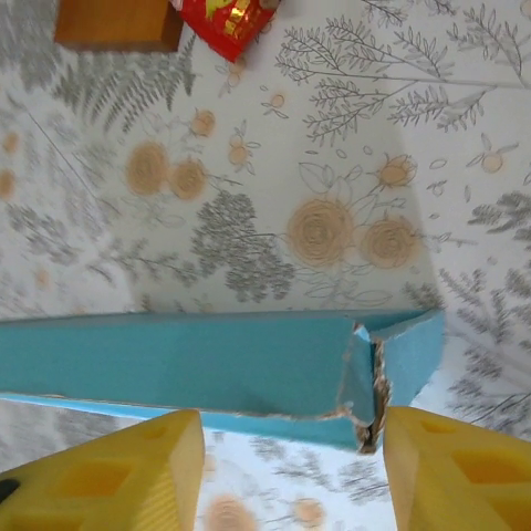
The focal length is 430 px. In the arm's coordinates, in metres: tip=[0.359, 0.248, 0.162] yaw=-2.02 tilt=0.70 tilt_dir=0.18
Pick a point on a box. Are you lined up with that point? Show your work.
Box: at (313, 376)
Going straight down, the gripper lands at: (294, 429)
Gap right in the image: about 0.003 m
Gap up in the image: about 0.012 m
Image right, in the arm's axes = (cos(yaw), sin(yaw)) = (cos(-2.02), sin(-2.02)) = (-0.434, -0.901)
Image up, in the arm's axes = (-sin(yaw), cos(yaw)) = (0.901, -0.434)
Move = gap right * image right + gap up * image up = 0.003 * (-0.434, -0.901) + 0.012 * (0.901, -0.434) = (0.010, -0.008) m
Target = tip + move = (0.359, 0.248) + (0.010, -0.008) = (0.369, 0.240) m
Distance to move = sqrt(0.010^2 + (-0.008)^2) = 0.013 m
Lined up (within 0.02 m)? 0.013 < 0.02, so yes
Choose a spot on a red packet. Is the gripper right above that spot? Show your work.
Red packet: at (227, 22)
Going straight down, the gripper lands at: (294, 429)
Gap right in the image: about -0.099 m
Gap up in the image: about 0.204 m
Image right, in the arm's axes = (cos(yaw), sin(yaw)) = (cos(-2.02), sin(-2.02)) = (-0.434, -0.901)
Image up, in the arm's axes = (-sin(yaw), cos(yaw)) = (0.901, -0.434)
Move = gap right * image right + gap up * image up = -0.099 * (-0.434, -0.901) + 0.204 * (0.901, -0.434) = (0.227, 0.001) m
Target = tip + move = (0.359, 0.248) + (0.227, 0.001) = (0.586, 0.249) m
Distance to move = sqrt(0.227^2 + 0.001^2) = 0.227 m
Lined up (within 0.02 m)? 0.227 >= 0.02, so no
